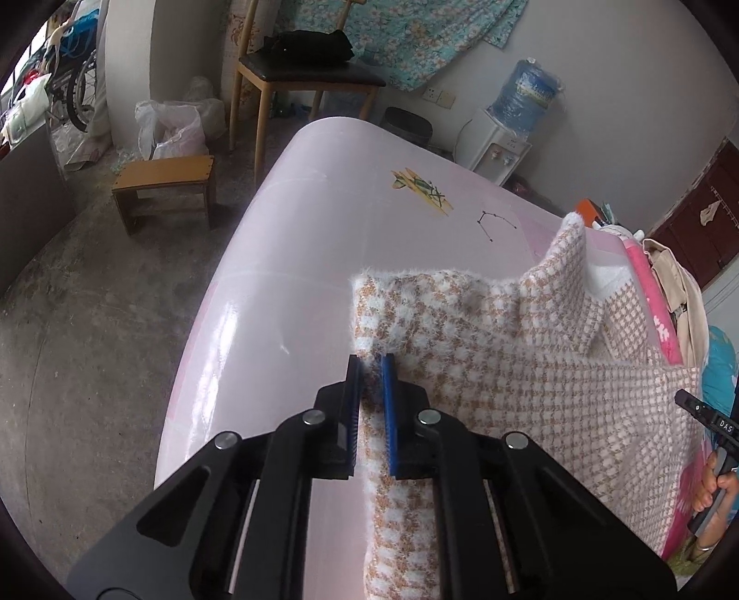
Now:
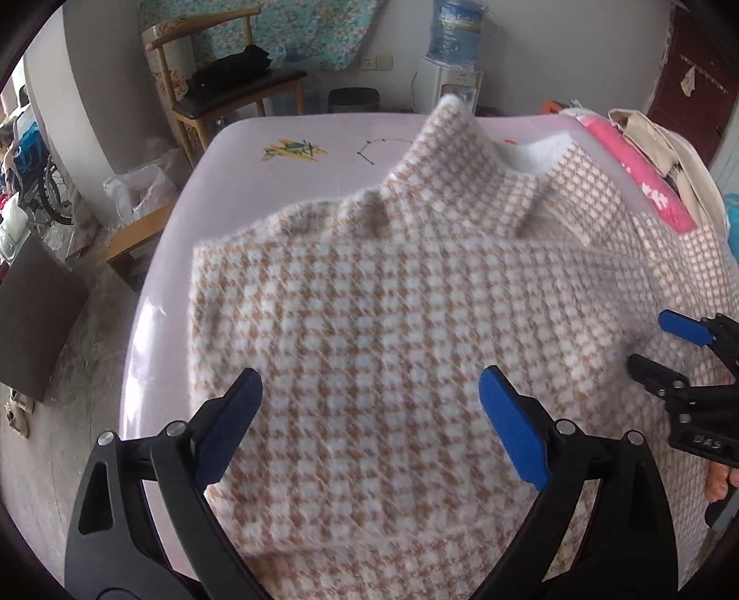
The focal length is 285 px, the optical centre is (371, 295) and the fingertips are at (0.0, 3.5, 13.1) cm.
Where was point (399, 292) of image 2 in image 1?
[530, 393]
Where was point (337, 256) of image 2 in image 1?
[503, 354]
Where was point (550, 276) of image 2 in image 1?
[603, 390]
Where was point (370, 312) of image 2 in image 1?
[513, 408]
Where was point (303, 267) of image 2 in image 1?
[483, 359]
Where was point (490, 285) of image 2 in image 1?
[573, 394]
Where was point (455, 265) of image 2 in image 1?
[560, 375]
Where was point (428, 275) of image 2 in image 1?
[545, 381]
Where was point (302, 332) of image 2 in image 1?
[472, 424]
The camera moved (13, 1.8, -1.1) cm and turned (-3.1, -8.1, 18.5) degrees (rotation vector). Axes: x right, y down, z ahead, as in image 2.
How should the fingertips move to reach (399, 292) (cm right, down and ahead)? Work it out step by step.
Match in image 1: (530, 393)
Lens distortion: too large to triangulate
Depth by eye ≈ 15.6 cm
Right of the camera = (x - centre x) × depth / focal length = (399 - 371) × 15.6 / 285 = 1.5 cm
Down from the camera = (y - centre y) × depth / focal length = (292 - 295) × 15.6 / 285 = -0.2 cm
Offset = (right, down, depth) - fingertips = (1.5, -0.2, 15.6) - (0.0, 3.5, 13.1) = (1.5, -3.7, 2.5) cm
Between the fingers? no
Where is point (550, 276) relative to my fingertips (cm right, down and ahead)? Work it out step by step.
Match in image 1: (603, 390)
Lens distortion: too large to triangulate
Depth by eye ≈ 16.0 cm
Right of the camera ≈ 11.8 cm
Down from the camera ≈ -1.2 cm
Offset = (right, down, depth) - fingertips = (11.8, -1.2, 16.0) - (0.0, 3.5, 13.1) = (11.8, -4.7, 2.9) cm
Between the fingers? no
